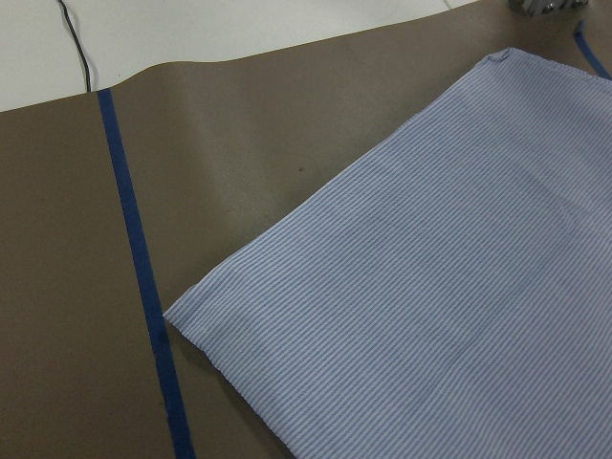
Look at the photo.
[request] depth from camera for point (x=220, y=239)
[centimeters]
[reply] Approx. 29.2 cm
[request] Depth-wise, how much farther is point (x=548, y=73) than point (x=401, y=370)? [centimeters]
[reply] Approx. 11.2 cm
[request] Who is nearer to the camera, point (x=116, y=183) or point (x=248, y=360)?
[reply] Point (x=248, y=360)
[request] Need depth of point (x=76, y=33) from the camera. [centimeters]
[reply] Approx. 50.4 cm
[request] What's the camera's distance to point (x=273, y=271)? [centimeters]
[reply] Approx. 28.0 cm
[request] How far apart, point to point, are point (x=220, y=239) and point (x=116, y=183)? [centimeters]
[reply] Approx. 8.5 cm
